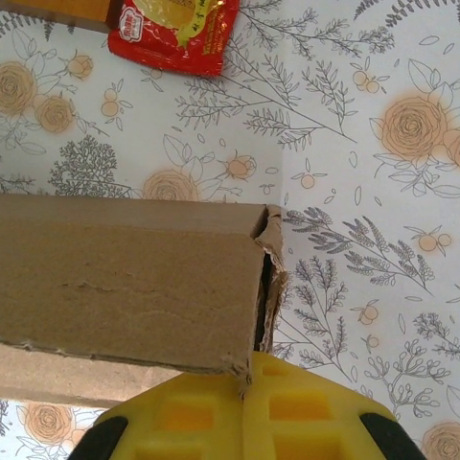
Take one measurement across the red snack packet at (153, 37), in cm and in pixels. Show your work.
Physical span ≈ 8.2 cm
Opposite edges: (108, 37), (228, 37)
Apparent span = 228 − 108 = 120 px
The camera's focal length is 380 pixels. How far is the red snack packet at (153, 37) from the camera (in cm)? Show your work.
Distance = focal length × physical span ÷ apparent span = 380 × 8.2 ÷ 120 = 26.0 cm
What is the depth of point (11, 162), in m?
0.28
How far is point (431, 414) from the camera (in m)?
0.25
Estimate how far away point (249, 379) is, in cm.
7.3
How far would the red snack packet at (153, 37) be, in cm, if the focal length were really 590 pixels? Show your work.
Distance = focal length × physical span ÷ apparent span = 590 × 8.2 ÷ 120 = 40.3 cm
